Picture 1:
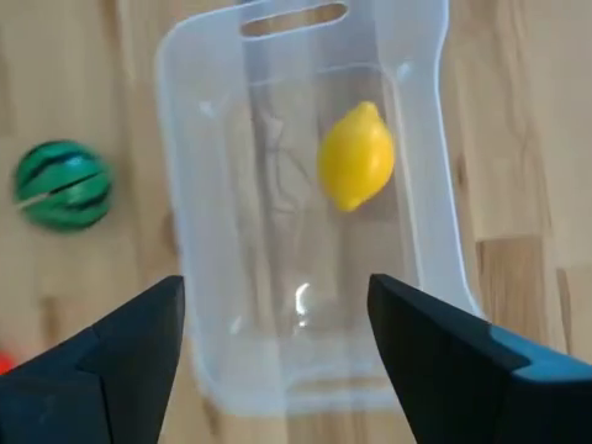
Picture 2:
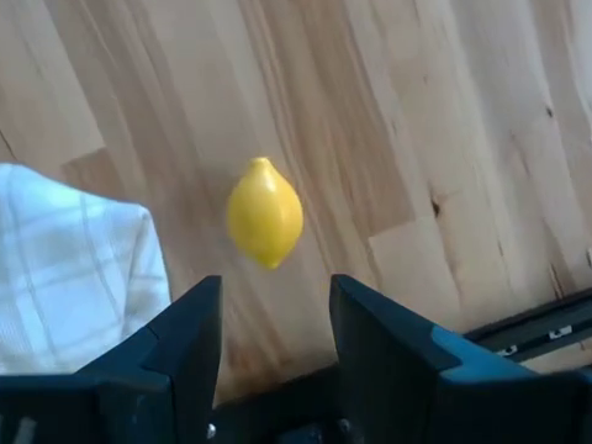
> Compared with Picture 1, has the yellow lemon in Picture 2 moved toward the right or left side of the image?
Left.
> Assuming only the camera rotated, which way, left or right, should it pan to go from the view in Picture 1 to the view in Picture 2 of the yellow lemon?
Right.
